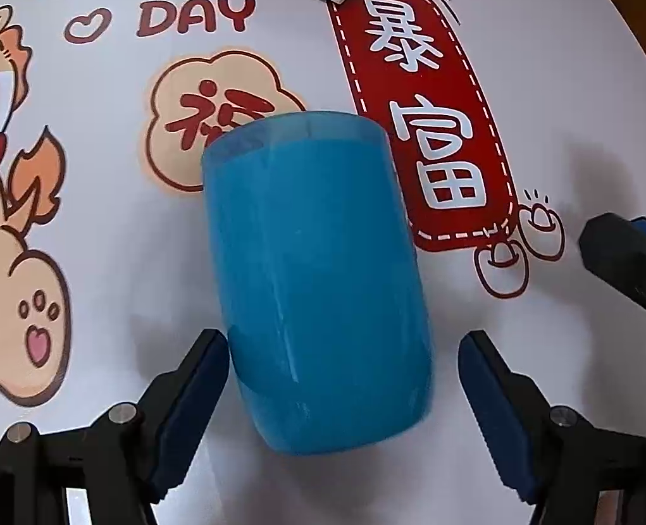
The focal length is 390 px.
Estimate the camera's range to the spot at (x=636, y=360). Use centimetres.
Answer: 22.1cm
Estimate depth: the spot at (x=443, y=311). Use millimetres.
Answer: 182mm
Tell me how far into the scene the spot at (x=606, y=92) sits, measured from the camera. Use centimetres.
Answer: 29.4cm
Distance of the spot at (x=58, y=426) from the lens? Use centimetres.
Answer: 12.4cm
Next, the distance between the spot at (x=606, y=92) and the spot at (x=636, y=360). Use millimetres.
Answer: 268mm
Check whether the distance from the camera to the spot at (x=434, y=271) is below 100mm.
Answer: no
